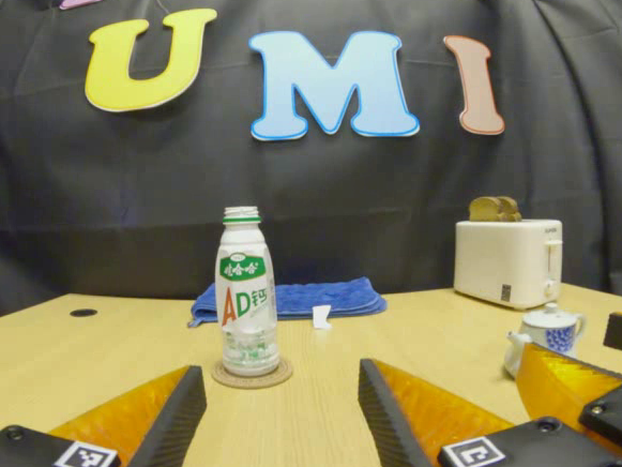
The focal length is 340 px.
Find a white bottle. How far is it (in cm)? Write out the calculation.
Pixel: (246, 292)
Endpoints: (216, 293), (275, 289)
Apparent size = sqrt((275 - 216)^2 + (293 - 289)^2) = 59 px
True size ≈ 6.3 cm
Depth = focal length * true size / apparent size = 340 * 6.3 / 59 = 36.3 cm
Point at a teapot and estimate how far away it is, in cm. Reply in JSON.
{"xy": [545, 333], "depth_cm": 23.3}
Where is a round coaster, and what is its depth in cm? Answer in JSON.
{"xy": [263, 380], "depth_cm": 35.4}
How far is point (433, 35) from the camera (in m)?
0.697
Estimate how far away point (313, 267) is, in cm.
71.4
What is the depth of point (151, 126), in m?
0.705
